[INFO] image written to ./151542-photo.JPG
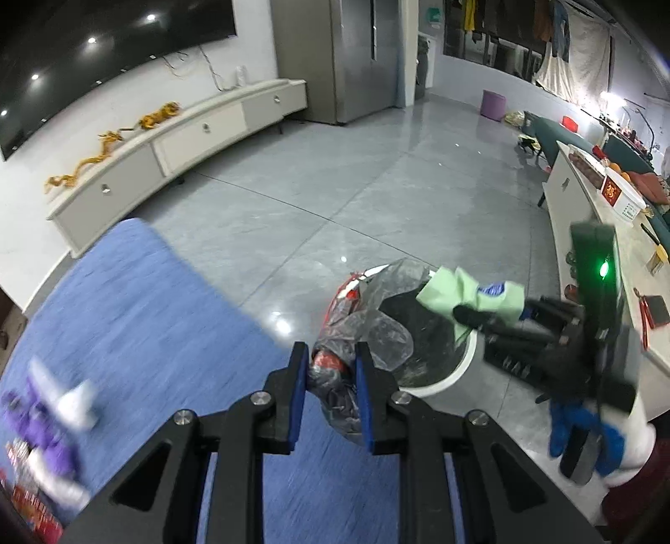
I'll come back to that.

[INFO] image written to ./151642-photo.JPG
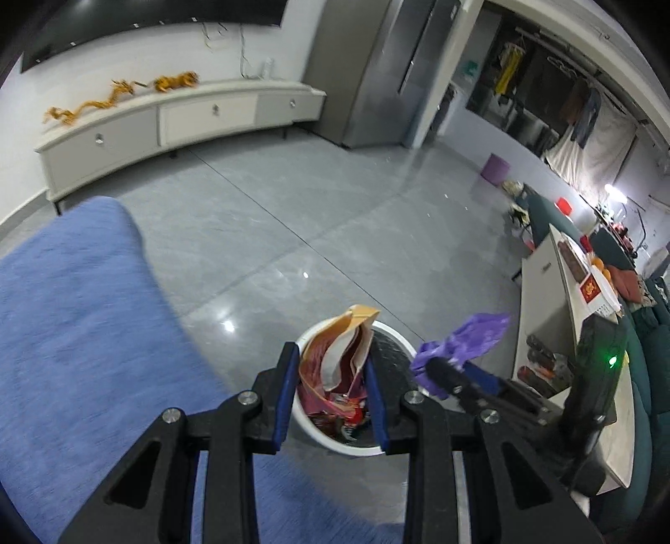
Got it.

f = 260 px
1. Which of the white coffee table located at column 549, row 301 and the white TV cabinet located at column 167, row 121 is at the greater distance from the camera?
The white TV cabinet, it's more distant.
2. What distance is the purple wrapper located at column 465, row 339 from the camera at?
Estimated at 197 millimetres.
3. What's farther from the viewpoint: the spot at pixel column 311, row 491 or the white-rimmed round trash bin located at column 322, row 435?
The white-rimmed round trash bin located at column 322, row 435.
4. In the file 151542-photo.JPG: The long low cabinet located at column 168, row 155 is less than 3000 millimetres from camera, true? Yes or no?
Yes
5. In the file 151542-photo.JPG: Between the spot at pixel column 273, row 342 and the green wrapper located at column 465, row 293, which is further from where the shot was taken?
the green wrapper located at column 465, row 293
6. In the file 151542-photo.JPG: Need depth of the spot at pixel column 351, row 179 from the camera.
It's about 1174 millimetres away.
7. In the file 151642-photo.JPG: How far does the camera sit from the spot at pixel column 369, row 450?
It's 318 millimetres away.
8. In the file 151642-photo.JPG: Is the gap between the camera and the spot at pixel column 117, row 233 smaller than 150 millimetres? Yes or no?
No
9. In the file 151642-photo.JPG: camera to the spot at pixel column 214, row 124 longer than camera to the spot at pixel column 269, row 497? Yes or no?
Yes
